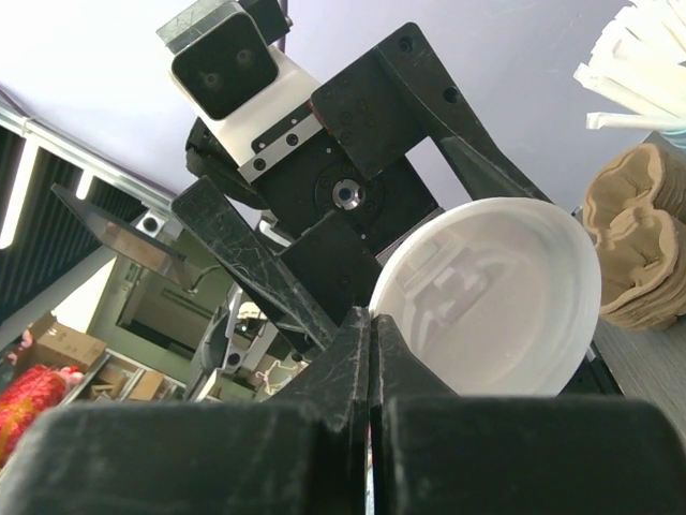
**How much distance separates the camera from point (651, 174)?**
0.46 metres

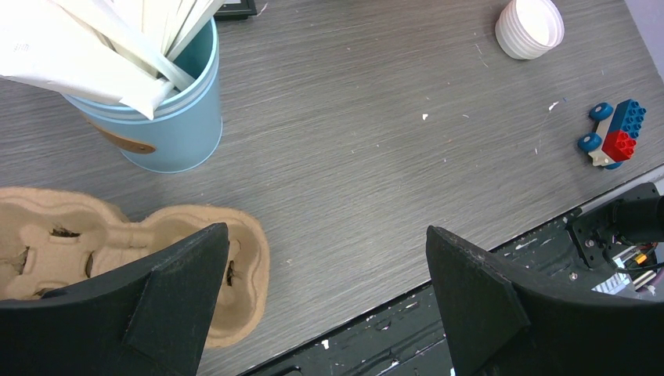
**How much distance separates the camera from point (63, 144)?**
0.32 metres

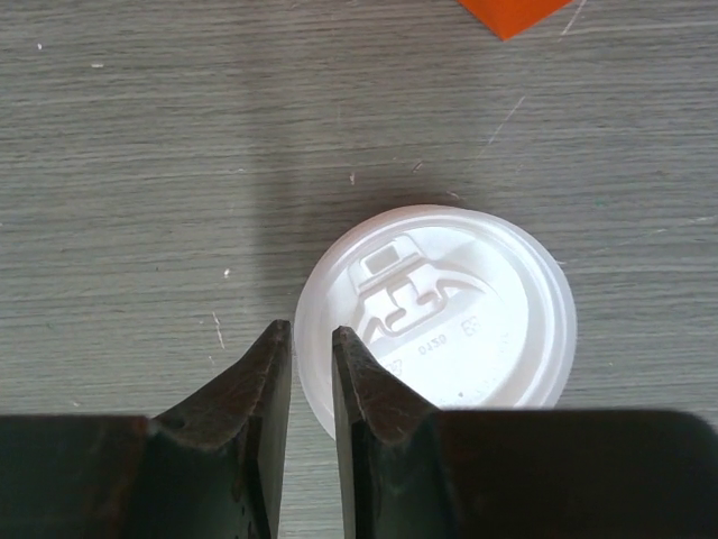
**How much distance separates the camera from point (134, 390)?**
0.20 metres

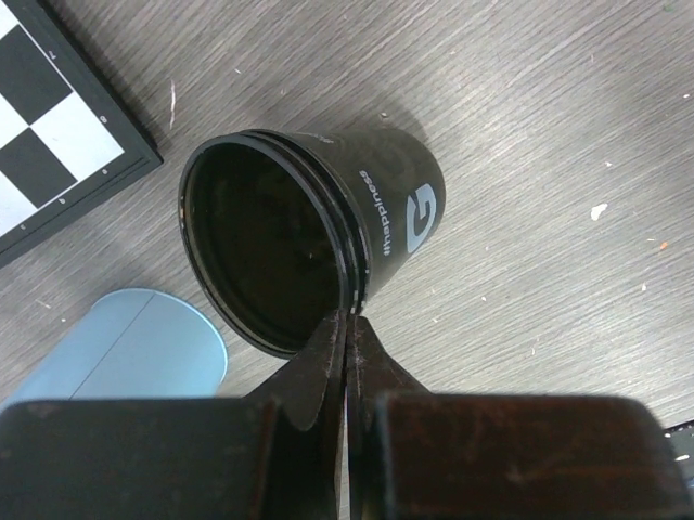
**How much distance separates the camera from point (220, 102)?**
0.25 metres

